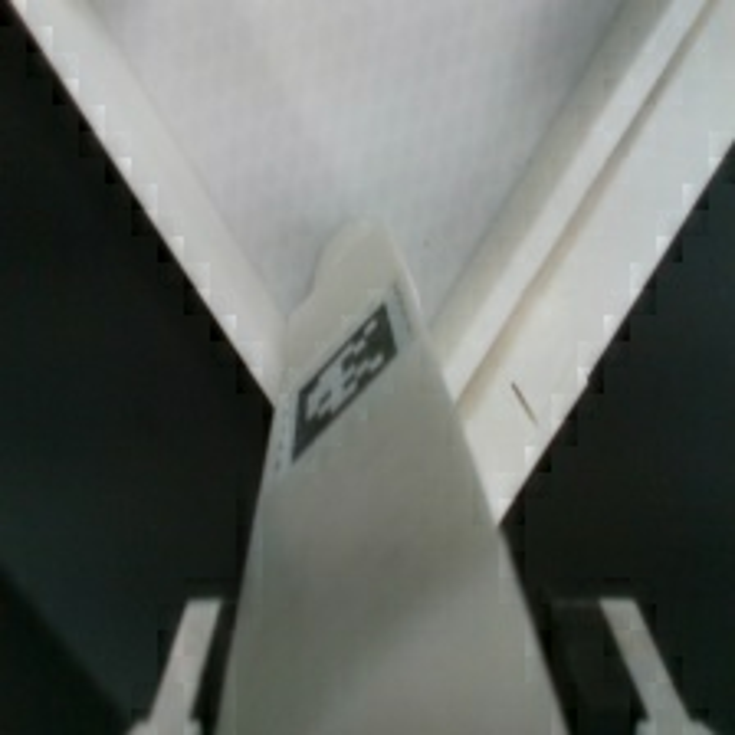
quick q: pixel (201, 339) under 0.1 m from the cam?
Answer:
No.
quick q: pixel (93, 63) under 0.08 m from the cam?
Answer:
No.
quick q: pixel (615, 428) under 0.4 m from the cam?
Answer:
Yes.
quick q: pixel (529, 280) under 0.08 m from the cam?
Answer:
No.
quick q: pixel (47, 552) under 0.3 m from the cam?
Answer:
Yes.
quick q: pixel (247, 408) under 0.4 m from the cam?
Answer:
Yes.
